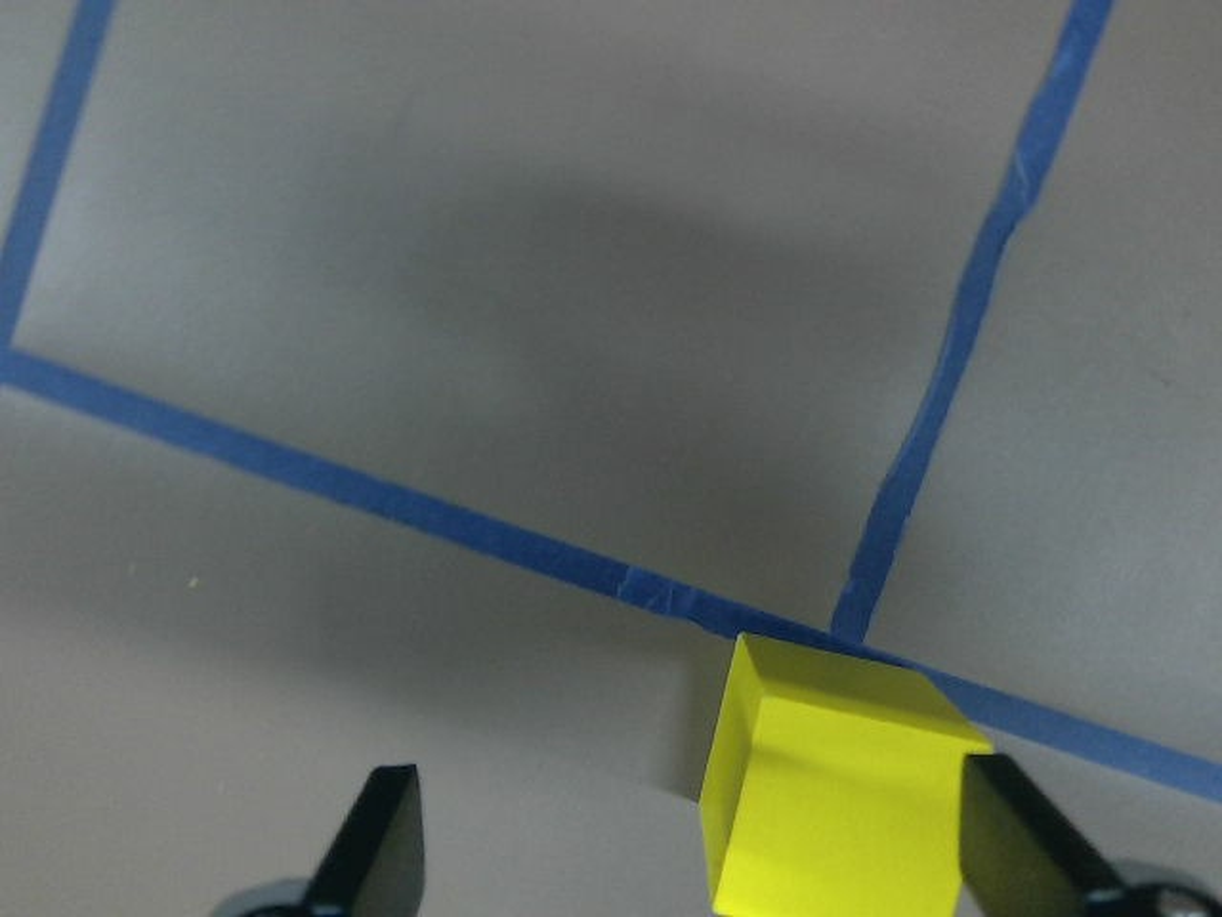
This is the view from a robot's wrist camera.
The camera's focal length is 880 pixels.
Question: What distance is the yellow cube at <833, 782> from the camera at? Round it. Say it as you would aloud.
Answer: Nineteen centimetres.

